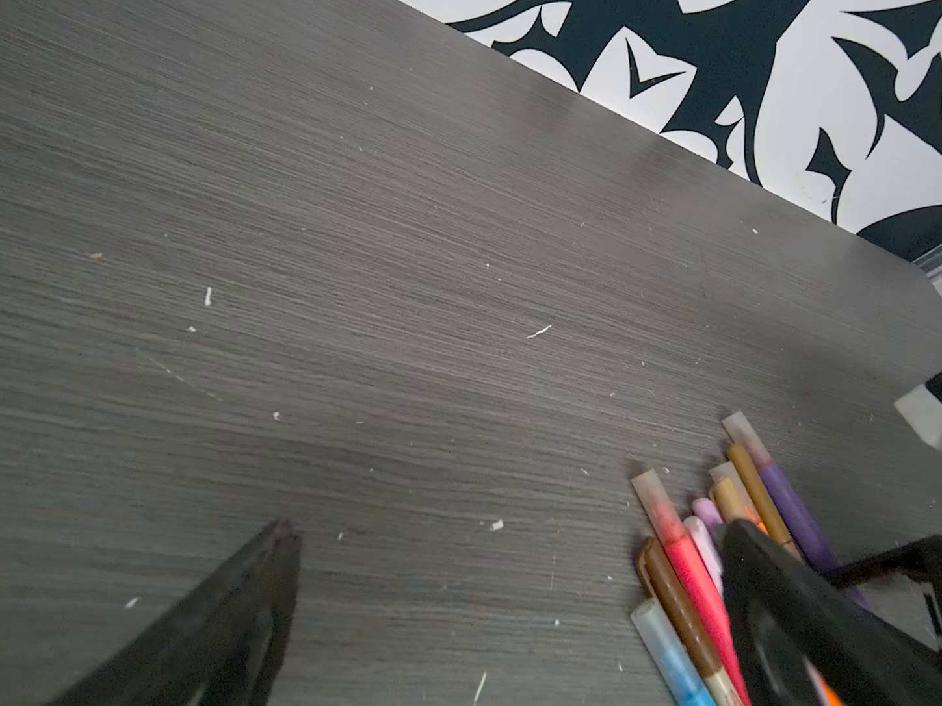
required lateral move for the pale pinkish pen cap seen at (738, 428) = Right.
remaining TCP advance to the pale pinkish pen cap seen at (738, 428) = 178 mm.
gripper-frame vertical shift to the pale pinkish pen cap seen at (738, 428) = 131 mm down.
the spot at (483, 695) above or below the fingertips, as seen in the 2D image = Below.
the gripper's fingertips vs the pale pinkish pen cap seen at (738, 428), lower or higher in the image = Lower.
